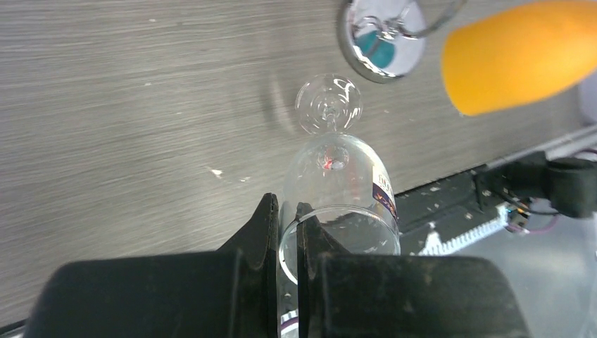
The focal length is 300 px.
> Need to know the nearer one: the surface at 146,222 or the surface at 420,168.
the surface at 146,222
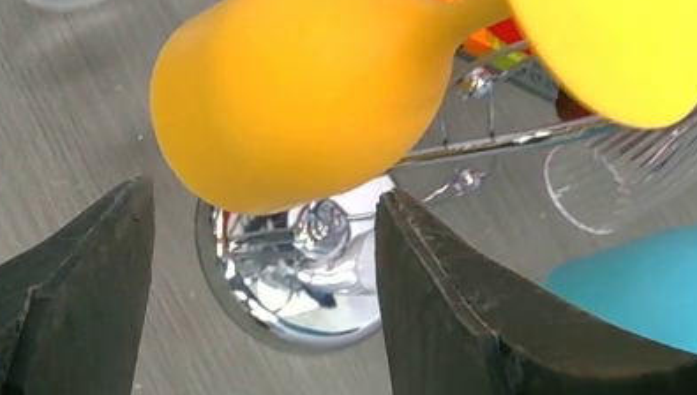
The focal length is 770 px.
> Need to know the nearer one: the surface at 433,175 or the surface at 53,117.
the surface at 53,117
